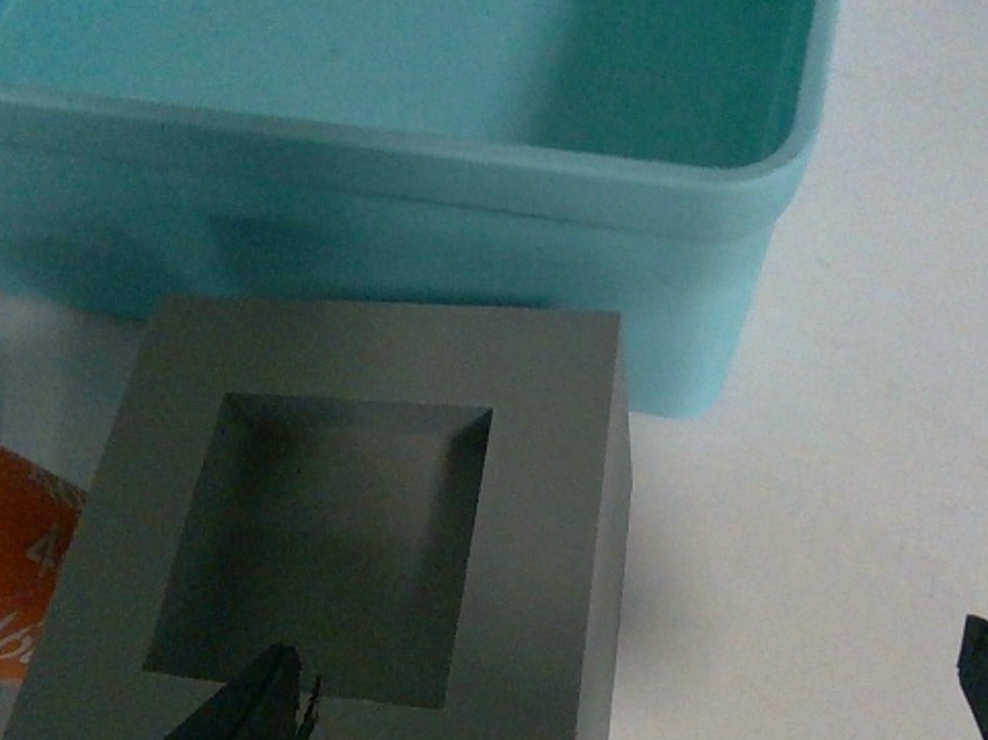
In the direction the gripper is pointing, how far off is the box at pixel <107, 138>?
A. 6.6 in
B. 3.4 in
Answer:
B
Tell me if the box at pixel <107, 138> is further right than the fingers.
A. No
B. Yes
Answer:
A
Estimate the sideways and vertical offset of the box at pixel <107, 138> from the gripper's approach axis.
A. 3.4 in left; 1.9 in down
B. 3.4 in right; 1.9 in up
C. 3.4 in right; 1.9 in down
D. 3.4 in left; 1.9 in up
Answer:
D
